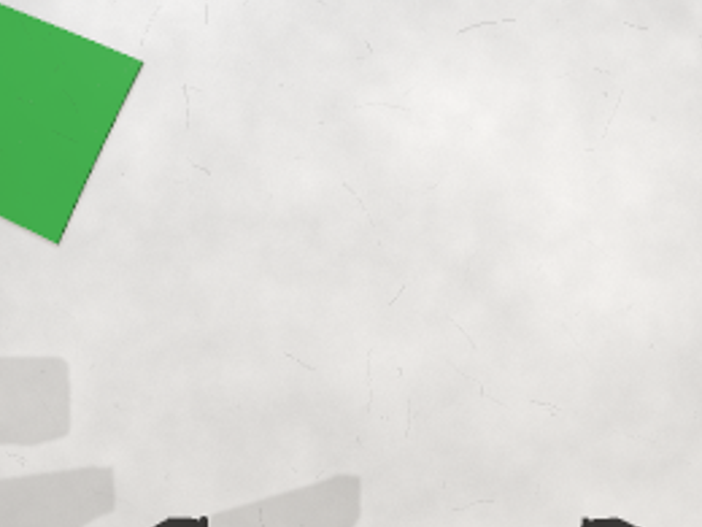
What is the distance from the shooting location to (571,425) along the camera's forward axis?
33.3 centimetres

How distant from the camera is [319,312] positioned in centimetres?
33.5

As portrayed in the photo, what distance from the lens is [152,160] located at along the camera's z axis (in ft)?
1.110

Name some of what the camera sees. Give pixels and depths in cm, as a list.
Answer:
- tile [22,117]: 33.7 cm

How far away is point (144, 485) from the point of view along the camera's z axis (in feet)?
1.094

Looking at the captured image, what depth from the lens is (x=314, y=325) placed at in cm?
33.5

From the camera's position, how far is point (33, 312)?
33.6cm

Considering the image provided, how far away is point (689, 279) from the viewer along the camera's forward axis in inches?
13.17

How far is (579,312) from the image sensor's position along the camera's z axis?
0.335m
